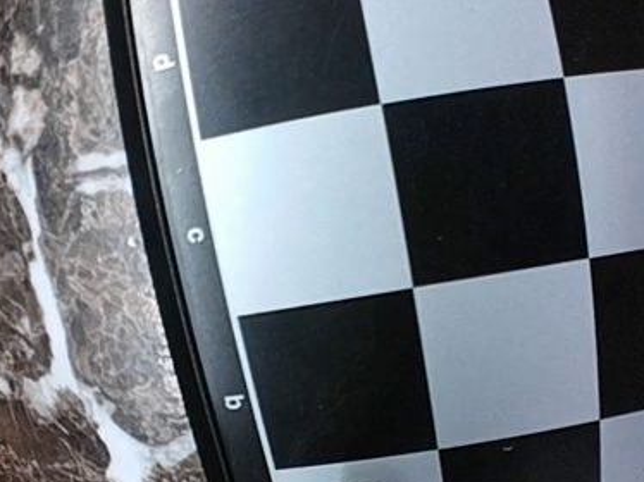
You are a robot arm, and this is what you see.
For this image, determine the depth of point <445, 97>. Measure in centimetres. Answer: 9.5 cm
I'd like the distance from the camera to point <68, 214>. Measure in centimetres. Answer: 12.4 cm
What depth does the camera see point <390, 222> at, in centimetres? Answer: 9.9 cm
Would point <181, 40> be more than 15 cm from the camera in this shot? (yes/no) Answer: no
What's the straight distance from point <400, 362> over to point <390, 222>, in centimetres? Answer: 2.5 cm
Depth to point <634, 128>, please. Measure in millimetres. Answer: 91 mm
